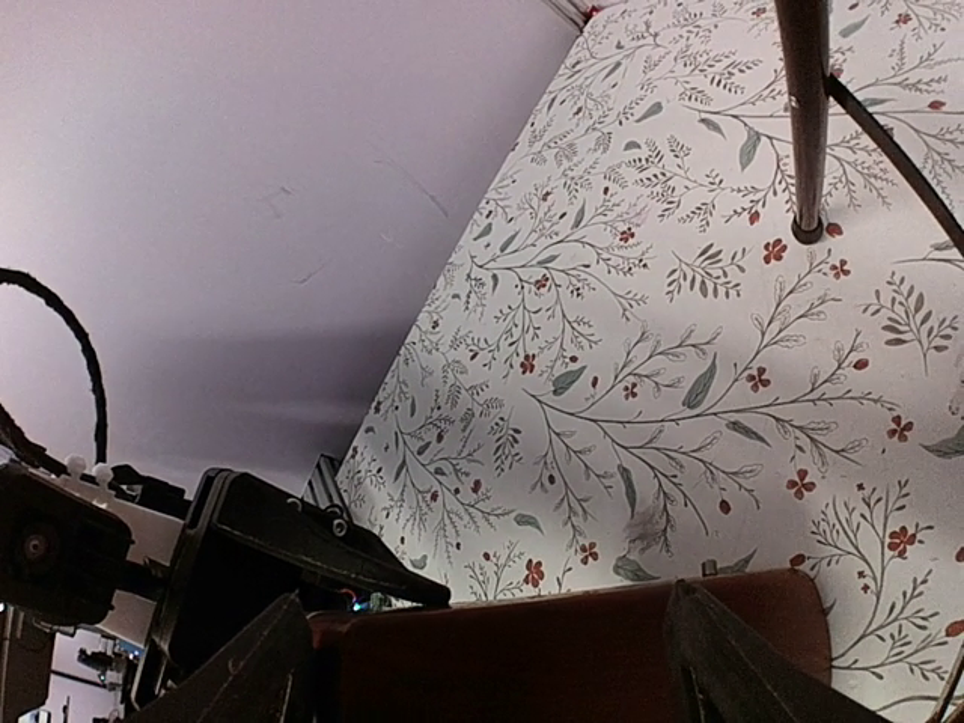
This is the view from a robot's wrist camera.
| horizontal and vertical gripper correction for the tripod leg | Right 0.07 meters / up 0.12 meters |
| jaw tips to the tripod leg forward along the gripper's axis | 0.04 meters |
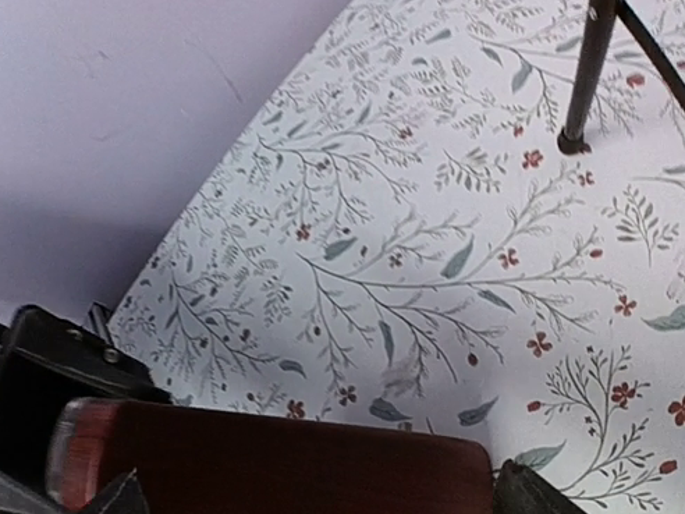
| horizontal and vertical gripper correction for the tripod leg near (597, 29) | Right 0.11 meters / up 0.10 meters |
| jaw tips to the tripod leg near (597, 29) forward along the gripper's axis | 0.12 meters |
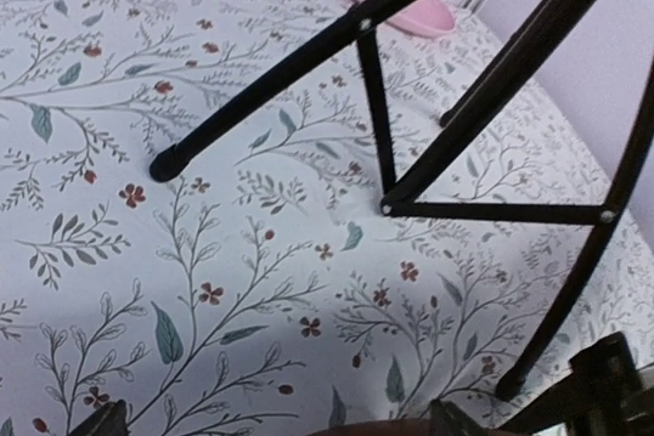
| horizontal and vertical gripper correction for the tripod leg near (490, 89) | Right 0.12 meters / up 0.06 meters |
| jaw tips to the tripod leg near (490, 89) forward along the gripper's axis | 0.15 meters |
